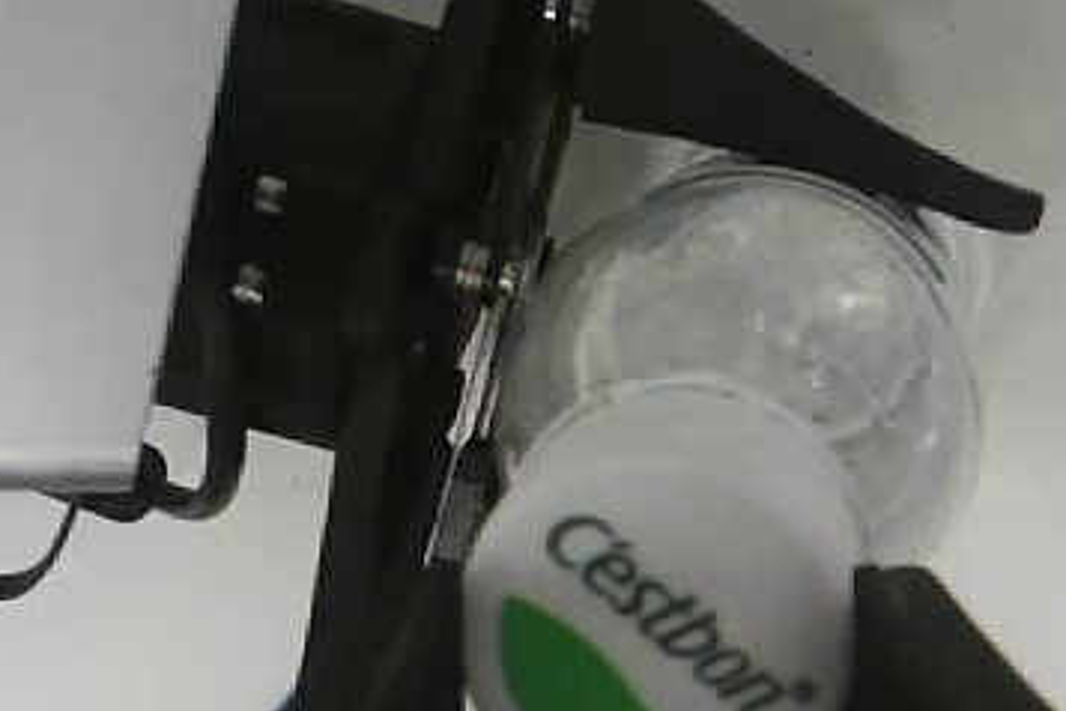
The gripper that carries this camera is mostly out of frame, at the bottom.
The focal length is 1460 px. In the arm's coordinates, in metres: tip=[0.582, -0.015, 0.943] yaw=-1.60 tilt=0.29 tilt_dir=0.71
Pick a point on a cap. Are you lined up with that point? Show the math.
Cap: pixel (661, 640)
Going straight down, the gripper lands at: (661, 679)
Gap right in the picture ≈ 0.002 m
Gap up in the picture ≈ 0.007 m
Picture right, in the arm's axes = (cos(yaw), sin(yaw)) = (cos(-1.60), sin(-1.60)) = (-0.029, -1.000)
Picture up, in the arm's axes = (-sin(yaw), cos(yaw)) = (1.000, -0.029)
Move = gap right · picture right + gap up · picture up = 0.002 · (-0.029, -1.000) + 0.007 · (1.000, -0.029) = (0.007, -0.002) m
Goal = tip + move = (0.582, -0.015) + (0.007, -0.002) = (0.589, -0.017) m
Length of the move = √(0.007² + (-0.002)²) = 0.007 m
Lined up (within 0.02 m)? 0.007 < 0.02, so yes
